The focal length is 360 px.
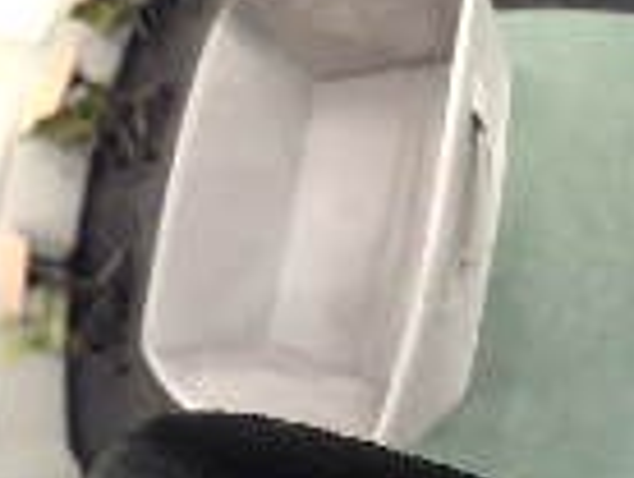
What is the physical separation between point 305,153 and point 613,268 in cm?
33.0

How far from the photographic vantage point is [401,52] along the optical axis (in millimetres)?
331

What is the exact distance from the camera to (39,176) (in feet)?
7.167

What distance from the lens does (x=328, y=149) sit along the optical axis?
397 mm

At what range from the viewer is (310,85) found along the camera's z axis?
406 millimetres

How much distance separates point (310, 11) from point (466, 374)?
349 millimetres

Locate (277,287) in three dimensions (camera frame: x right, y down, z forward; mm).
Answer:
(-44, 55, 400)

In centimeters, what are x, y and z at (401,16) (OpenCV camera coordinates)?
(7.6, -19.7, 27.9)

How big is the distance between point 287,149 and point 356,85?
109 millimetres

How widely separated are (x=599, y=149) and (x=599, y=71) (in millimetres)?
82

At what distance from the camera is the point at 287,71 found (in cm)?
37.8

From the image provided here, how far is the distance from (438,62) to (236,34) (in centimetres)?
20.7

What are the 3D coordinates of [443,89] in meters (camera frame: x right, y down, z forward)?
(0.128, -0.151, 0.335)

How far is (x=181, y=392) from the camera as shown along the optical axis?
0.256m

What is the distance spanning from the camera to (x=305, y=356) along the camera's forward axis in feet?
1.216

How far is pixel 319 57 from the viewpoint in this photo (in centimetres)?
36.6

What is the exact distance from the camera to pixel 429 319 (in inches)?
6.72
